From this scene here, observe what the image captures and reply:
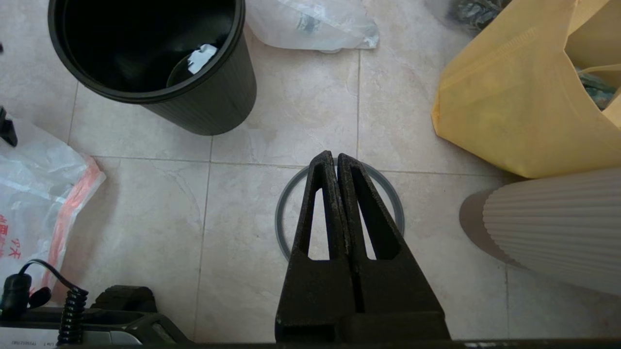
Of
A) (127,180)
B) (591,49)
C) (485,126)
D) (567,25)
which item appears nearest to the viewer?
(567,25)

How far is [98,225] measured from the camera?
0.63 m

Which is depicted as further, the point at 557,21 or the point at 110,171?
the point at 110,171

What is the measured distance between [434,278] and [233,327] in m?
0.41

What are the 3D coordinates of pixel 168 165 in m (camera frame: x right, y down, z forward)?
(-0.299, -0.021, 0.649)

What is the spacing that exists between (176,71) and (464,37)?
0.63 m

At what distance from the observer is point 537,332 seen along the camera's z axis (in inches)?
23.72

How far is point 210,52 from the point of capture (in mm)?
667

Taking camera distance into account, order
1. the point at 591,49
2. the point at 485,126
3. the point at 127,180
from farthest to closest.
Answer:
the point at 127,180
the point at 485,126
the point at 591,49

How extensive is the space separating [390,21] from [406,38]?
0.05 m

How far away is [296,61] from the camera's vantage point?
674mm

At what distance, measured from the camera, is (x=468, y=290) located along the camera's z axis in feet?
2.01

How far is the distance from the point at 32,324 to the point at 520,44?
2.429 feet

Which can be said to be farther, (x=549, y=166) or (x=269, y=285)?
(x=269, y=285)

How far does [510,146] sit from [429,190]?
0.17m

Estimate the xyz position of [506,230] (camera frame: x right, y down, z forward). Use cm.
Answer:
(31.3, 8.8, 49.0)

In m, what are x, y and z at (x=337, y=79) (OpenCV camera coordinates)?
(0.057, -0.206, 0.668)

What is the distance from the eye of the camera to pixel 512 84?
47.1 cm

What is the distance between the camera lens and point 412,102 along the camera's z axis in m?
0.66

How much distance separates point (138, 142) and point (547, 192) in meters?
0.74

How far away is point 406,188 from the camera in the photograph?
0.64 meters

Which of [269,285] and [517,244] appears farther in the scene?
[269,285]

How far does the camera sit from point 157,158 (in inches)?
25.62
